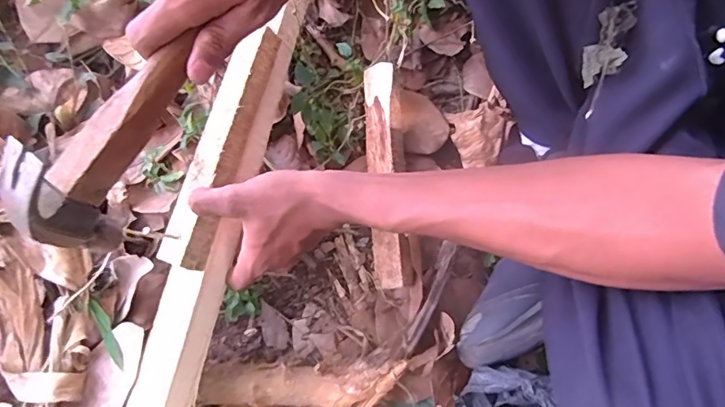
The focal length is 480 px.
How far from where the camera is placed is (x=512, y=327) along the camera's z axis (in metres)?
0.37

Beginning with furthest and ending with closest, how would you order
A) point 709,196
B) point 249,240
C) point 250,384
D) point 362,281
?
1. point 362,281
2. point 250,384
3. point 249,240
4. point 709,196

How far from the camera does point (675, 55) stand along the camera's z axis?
349mm

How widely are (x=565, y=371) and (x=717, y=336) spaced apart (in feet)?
0.29

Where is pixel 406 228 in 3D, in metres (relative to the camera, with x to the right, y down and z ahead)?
(0.029, 0.016, 0.320)

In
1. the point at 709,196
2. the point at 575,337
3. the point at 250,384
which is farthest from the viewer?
the point at 250,384

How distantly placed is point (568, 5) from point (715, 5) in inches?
4.45

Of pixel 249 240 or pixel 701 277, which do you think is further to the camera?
pixel 249 240

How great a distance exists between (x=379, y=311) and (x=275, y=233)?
144mm

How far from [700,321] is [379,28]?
0.37 m

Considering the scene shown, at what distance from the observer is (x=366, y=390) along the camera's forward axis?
1.267ft

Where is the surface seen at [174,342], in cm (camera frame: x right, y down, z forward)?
(-14.7, 10.9, 37.9)

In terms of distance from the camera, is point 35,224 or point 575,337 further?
point 575,337

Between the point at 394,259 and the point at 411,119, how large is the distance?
14.2 cm

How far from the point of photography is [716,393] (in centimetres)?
22.6

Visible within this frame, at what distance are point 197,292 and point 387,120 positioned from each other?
0.728 feet

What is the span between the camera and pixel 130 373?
39.0 cm

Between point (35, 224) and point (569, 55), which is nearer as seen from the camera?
point (35, 224)

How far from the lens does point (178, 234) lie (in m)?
0.39

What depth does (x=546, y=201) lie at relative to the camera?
27.6 centimetres

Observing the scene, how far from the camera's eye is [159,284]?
0.45 m

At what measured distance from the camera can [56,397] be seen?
1.226ft

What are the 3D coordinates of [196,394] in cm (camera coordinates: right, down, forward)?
(-13.6, 15.6, 39.4)
